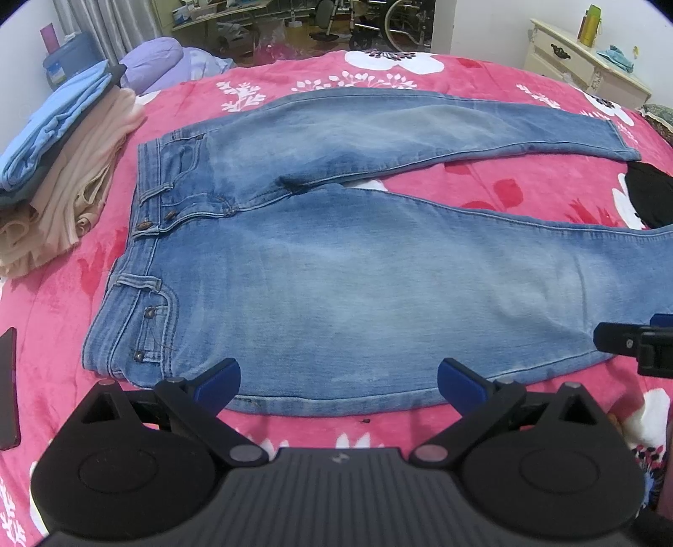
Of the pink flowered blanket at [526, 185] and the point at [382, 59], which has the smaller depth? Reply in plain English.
The pink flowered blanket at [526, 185] is closer to the camera.
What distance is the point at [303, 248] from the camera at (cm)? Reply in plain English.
Maybe 26.9 cm.
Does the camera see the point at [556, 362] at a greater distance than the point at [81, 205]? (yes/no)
no
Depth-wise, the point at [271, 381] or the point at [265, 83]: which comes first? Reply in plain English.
The point at [271, 381] is closer.
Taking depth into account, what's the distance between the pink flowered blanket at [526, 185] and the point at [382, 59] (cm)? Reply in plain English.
I'd say 38.0 cm.
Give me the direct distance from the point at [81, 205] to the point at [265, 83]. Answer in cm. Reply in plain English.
The distance is about 36.4 cm.
